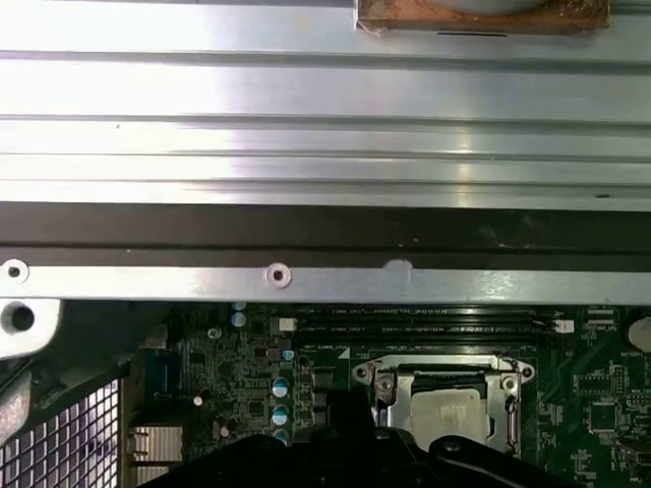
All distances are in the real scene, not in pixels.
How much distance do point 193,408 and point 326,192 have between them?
14.8 cm

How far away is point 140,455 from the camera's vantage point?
191 mm

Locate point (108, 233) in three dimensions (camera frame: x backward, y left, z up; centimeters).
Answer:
(-7.5, 4.0, 0.3)

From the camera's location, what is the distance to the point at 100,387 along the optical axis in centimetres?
16.8

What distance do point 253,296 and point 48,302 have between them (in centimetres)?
4.0

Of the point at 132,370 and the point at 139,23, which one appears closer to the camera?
the point at 132,370

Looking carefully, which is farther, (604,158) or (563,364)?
(604,158)

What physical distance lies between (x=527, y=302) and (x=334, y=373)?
0.16 meters

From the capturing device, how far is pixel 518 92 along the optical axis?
0.26m

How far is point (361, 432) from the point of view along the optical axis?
114mm

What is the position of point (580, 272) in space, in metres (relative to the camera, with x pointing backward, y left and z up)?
(-0.077, -0.050, -0.005)

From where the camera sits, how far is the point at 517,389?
8.71 inches

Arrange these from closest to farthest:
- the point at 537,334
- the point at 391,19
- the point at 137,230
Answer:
the point at 137,230, the point at 537,334, the point at 391,19

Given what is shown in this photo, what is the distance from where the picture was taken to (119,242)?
0.246 ft

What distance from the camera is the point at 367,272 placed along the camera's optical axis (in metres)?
0.08

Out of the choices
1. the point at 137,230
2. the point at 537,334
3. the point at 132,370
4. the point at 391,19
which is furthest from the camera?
the point at 391,19

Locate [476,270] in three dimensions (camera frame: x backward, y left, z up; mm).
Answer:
(-77, -29, -4)

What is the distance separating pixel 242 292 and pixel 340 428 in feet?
0.21

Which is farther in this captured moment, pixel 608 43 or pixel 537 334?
pixel 608 43

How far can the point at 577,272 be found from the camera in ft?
0.25

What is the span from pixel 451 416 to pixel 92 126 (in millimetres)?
274

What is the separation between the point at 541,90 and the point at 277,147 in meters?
0.17

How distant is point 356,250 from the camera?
7.7cm
